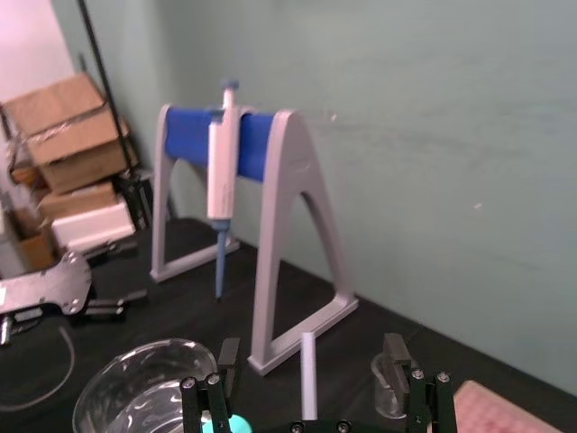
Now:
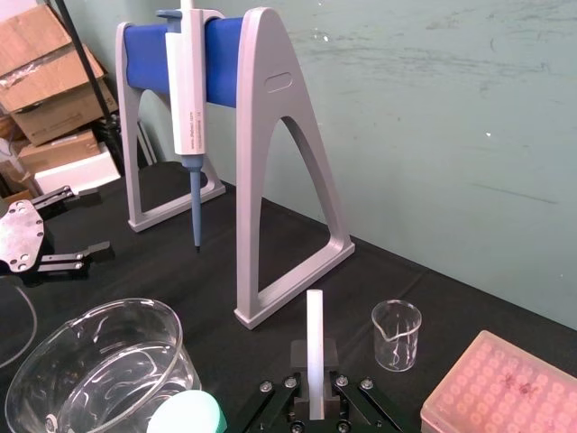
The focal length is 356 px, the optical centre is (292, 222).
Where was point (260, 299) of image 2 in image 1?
[272, 348]
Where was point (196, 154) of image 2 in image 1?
[225, 218]
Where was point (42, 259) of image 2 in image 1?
[89, 303]
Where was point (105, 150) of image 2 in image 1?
[120, 201]
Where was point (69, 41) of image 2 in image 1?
[101, 104]
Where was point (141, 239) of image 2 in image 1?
[162, 289]
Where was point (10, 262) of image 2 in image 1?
[63, 304]
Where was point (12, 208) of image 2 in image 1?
[64, 258]
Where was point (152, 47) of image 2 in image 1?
[192, 127]
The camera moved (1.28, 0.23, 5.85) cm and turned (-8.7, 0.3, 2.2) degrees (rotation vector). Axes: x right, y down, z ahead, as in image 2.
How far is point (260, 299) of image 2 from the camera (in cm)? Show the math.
In image 1: (272, 348)
Lens distortion: small
Without the rotation = (272, 348) rotated by (8.7, -0.3, -2.2) degrees = (275, 291)
Shift in x = 275 − 260 = 15 px
Pixels from centre = 275 − 292 = -17 px
Depth = (focal length × move right − pixels from centre × move ahead) ÷ shift = (356 × 1.28 − (-17) × 5.85) ÷ 15 = (455.68 − (-99.45)) ÷ 15 = 555.13 ÷ 15 = 37.0 cm
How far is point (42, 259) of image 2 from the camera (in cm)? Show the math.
In image 1: (89, 303)
Lens distortion: small
Without the rotation = (89, 303) rotated by (8.7, -0.3, -2.2) degrees = (94, 255)
Shift in x = 94 − 42 = 52 px
Pixels from centre = 94 − 292 = -198 px
Depth = (focal length × move right − pixels from centre × move ahead) ÷ shift = (356 × 1.28 − (-198) × 5.85) ÷ 52 = (455.68 − (-1158.3)) ÷ 52 = 1613.98 ÷ 52 = 31.0 cm
